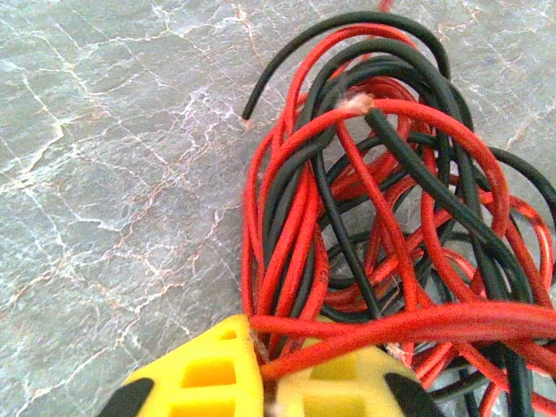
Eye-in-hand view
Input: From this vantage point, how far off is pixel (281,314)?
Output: approximately 3.0in
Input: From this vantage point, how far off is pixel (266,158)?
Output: approximately 4.9in
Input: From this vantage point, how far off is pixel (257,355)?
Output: approximately 2.8in
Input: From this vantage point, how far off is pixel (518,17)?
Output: approximately 8.1in
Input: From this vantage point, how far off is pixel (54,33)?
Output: approximately 4.8in
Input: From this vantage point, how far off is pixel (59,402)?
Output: approximately 3.4in
